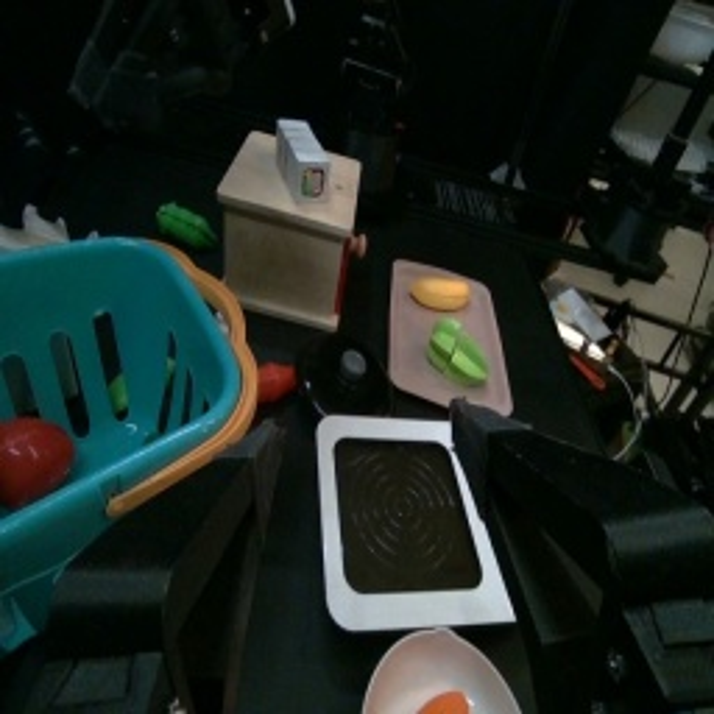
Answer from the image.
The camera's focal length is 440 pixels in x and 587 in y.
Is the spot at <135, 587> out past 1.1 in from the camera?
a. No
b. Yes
b

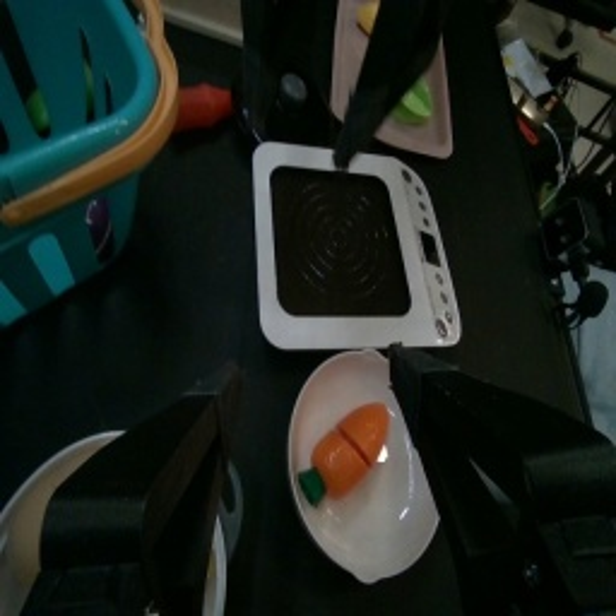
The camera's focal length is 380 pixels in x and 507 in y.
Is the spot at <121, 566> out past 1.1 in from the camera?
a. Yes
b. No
a

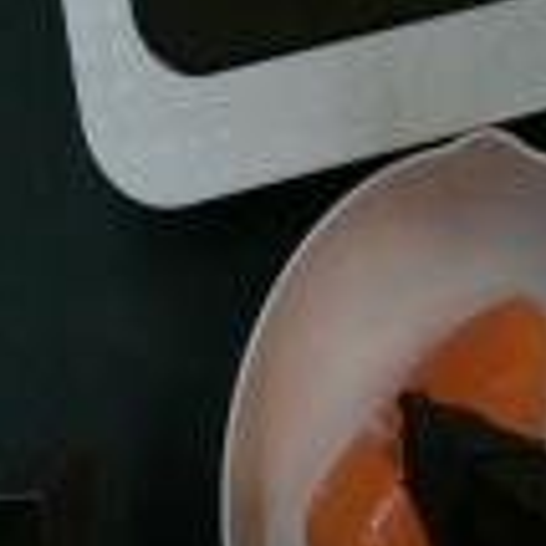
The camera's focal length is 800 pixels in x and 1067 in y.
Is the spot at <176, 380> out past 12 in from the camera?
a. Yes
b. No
b

